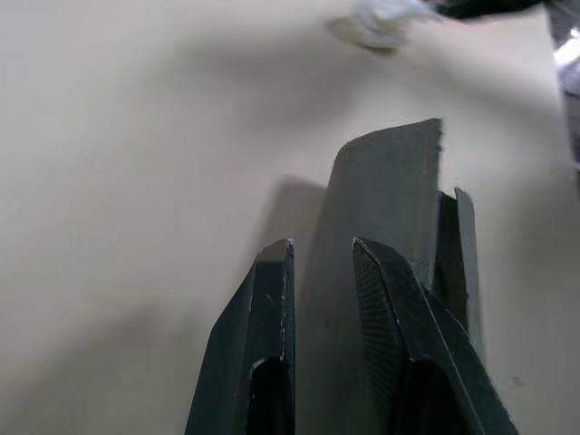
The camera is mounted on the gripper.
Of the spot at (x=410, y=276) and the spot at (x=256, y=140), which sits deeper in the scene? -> The spot at (x=256, y=140)
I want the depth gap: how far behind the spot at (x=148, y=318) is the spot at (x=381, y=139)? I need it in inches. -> Approx. 1.1 inches
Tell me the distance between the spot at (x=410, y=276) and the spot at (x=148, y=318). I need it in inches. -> Approx. 3.7 inches
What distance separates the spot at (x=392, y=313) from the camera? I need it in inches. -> Approx. 2.6 inches
